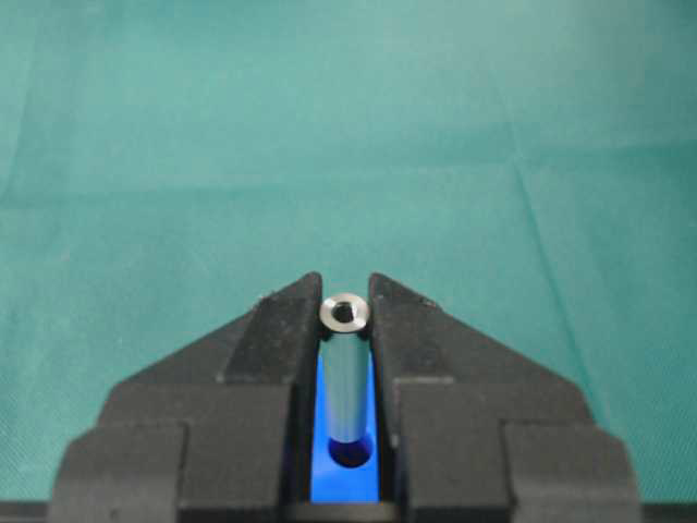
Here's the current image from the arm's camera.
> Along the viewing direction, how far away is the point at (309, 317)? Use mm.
125 mm.
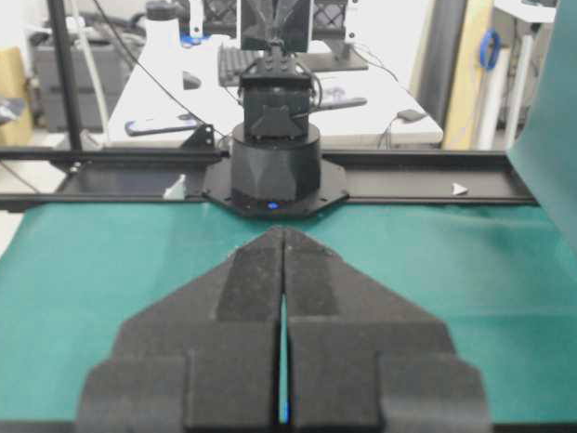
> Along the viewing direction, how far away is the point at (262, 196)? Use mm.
755 mm.
